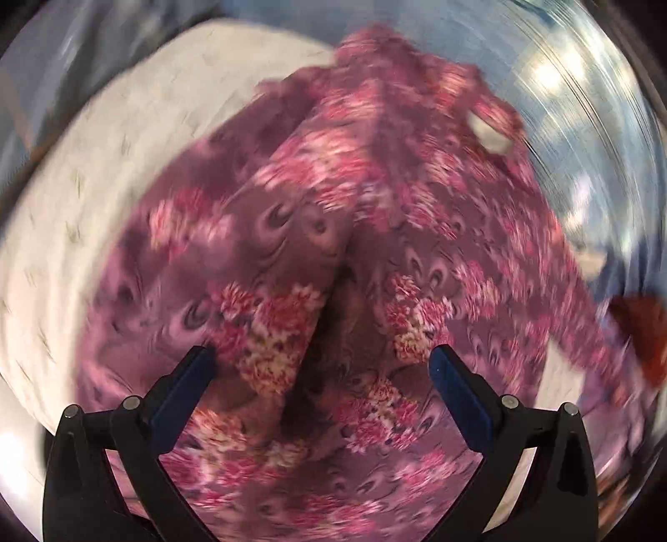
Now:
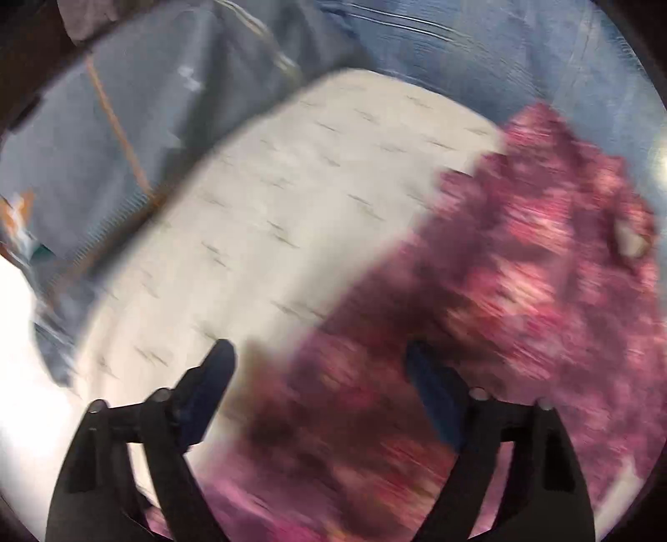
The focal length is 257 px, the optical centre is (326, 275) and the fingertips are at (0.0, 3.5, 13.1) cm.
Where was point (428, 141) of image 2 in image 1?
[263, 66]
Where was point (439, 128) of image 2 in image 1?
[274, 55]
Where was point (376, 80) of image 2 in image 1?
[226, 28]
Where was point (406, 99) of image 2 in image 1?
[250, 38]
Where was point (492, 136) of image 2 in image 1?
[327, 55]
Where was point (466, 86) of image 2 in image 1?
[311, 22]
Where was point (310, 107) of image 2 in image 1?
[162, 58]
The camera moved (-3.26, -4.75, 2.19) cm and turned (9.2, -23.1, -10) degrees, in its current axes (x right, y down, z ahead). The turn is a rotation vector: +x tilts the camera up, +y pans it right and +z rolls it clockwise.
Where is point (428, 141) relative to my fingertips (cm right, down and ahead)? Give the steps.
Match in image 1: (263, 66)
Lens distortion: too large to triangulate
Depth ≈ 15.9 cm
Right of the camera ≈ 7.5 cm
Down from the camera ≈ -9.9 cm
Offset = (right, down, depth) − fingertips = (7.5, -9.9, 15.9) − (0.0, 3.5, 13.1) = (7.5, -13.4, 2.8) cm
Between the fingers? no
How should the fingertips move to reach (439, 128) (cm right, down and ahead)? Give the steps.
Match in image 1: (274, 55)
Lens distortion: too large to triangulate
Depth ≈ 16.4 cm
Right of the camera ≈ 8.9 cm
Down from the camera ≈ -11.6 cm
Offset = (right, down, depth) − fingertips = (8.9, -11.6, 16.4) − (0.0, 3.5, 13.1) = (8.9, -15.1, 3.3) cm
Between the fingers? no
